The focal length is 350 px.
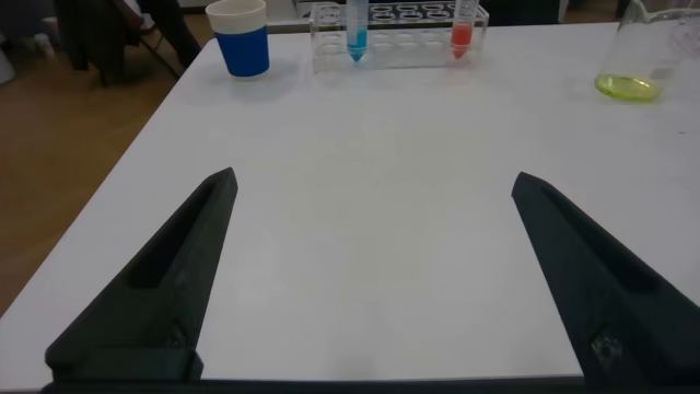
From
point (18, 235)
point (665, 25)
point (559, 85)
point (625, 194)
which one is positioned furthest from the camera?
point (18, 235)

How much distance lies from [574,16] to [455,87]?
3.084 meters

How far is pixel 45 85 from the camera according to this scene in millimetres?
2171

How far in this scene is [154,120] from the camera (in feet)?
1.398

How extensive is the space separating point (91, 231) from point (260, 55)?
1.004 feet

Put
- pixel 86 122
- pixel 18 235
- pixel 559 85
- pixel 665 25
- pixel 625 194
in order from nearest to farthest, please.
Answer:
pixel 625 194, pixel 665 25, pixel 559 85, pixel 18 235, pixel 86 122

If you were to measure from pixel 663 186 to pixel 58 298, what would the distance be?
0.514 meters

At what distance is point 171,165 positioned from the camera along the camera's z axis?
0.364 metres

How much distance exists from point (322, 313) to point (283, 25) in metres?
2.059

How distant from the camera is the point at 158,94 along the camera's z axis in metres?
2.039

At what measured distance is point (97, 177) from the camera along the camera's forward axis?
59.36 inches

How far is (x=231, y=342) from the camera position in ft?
0.754

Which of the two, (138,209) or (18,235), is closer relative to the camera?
(138,209)

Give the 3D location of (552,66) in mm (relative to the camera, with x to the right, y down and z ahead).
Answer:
(300, -186, 504)

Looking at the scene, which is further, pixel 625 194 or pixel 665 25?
pixel 665 25

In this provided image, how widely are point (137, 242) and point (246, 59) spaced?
0.949 ft

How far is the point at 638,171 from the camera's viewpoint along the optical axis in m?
0.337

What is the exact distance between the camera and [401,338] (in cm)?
22.8

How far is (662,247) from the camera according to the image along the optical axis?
0.272m

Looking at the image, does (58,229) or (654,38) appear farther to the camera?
(58,229)

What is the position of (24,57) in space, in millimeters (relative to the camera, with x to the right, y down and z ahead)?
(-2290, -991, 2509)

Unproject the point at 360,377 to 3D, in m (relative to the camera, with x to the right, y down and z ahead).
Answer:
(0.010, 0.109, 0.212)

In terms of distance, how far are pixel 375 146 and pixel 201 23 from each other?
10.570 ft
